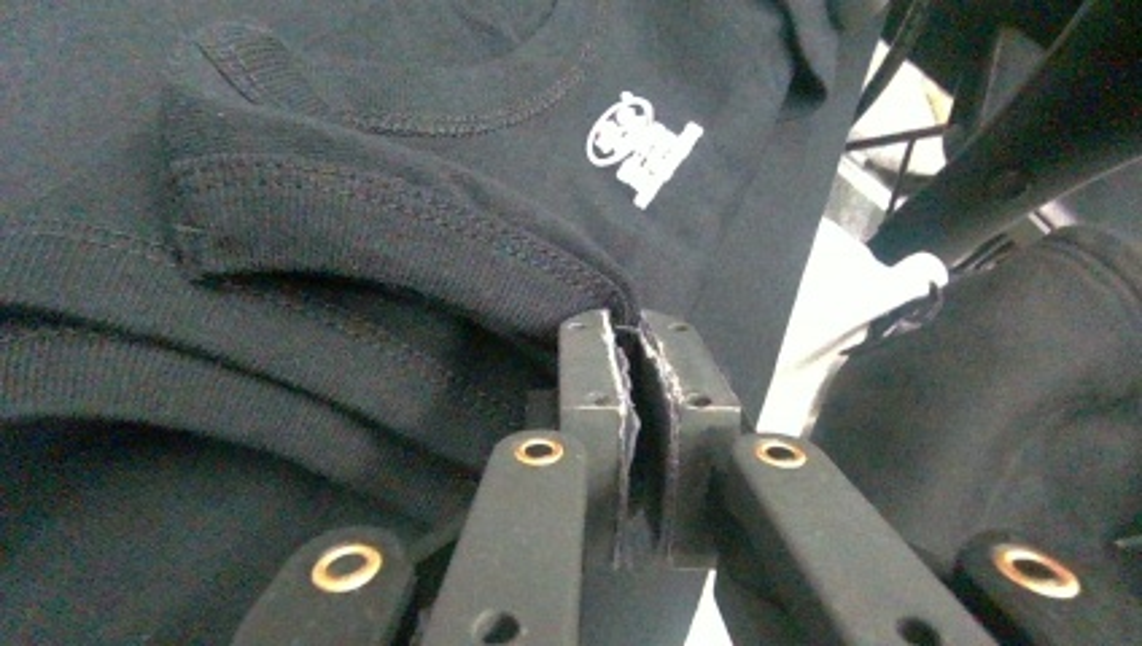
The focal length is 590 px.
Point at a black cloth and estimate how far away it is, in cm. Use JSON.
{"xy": [976, 429], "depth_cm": 19.4}
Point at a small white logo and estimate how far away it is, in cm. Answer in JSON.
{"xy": [631, 141], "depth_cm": 15.1}
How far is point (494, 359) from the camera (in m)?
0.11
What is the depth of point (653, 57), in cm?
16.6
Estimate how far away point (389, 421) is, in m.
0.10
